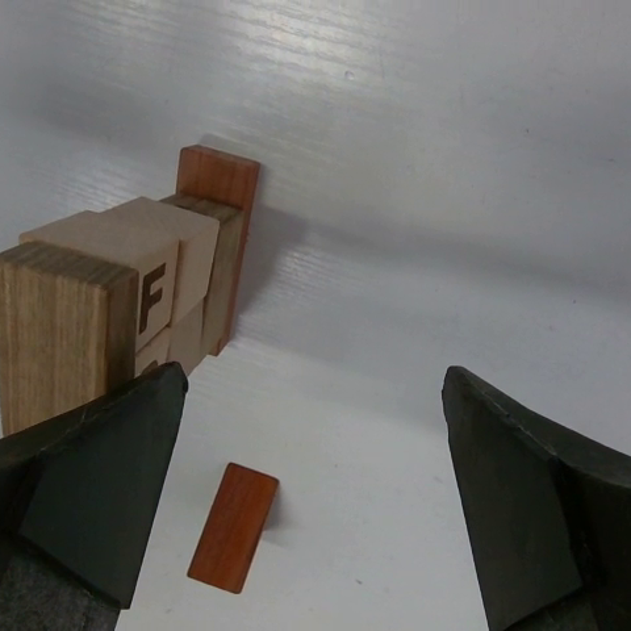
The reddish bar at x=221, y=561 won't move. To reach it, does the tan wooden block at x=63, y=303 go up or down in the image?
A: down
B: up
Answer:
A
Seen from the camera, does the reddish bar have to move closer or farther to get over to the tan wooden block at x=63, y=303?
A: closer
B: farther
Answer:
A
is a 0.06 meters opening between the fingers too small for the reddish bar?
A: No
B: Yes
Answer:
A
